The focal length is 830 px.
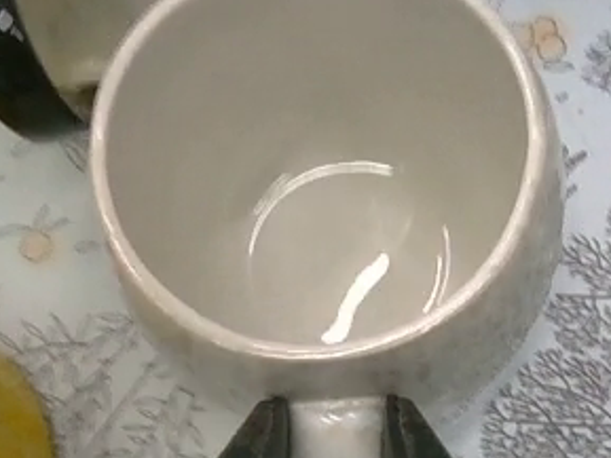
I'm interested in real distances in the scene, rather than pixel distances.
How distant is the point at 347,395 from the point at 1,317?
4.99 inches

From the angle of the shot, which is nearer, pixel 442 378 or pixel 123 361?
pixel 442 378

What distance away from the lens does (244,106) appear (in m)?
0.175

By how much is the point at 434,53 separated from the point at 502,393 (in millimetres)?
92

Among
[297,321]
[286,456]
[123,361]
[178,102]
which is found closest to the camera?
[286,456]

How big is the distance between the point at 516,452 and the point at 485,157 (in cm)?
8.2

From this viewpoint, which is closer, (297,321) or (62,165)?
(297,321)

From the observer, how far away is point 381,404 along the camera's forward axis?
0.143 m

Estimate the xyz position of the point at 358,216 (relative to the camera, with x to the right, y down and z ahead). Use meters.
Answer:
(0.012, -0.003, 0.190)

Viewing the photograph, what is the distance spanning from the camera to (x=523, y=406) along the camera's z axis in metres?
0.207

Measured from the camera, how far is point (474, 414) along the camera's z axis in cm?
20.8

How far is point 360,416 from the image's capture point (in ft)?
0.456

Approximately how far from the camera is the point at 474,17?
14.9 cm

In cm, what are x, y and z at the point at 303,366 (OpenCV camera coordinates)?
(0.0, 2.3, 13.6)

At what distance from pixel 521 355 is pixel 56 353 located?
0.410ft

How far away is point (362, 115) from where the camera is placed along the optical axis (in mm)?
182

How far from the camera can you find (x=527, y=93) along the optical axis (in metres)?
0.143

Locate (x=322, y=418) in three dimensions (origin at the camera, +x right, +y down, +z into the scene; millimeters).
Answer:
(3, 32, 139)

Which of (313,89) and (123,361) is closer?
(313,89)

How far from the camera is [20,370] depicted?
0.224 metres

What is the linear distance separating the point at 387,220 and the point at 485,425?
0.062 m

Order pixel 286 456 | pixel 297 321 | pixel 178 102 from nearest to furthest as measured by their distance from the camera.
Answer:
pixel 286 456
pixel 178 102
pixel 297 321

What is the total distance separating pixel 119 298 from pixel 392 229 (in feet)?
0.276
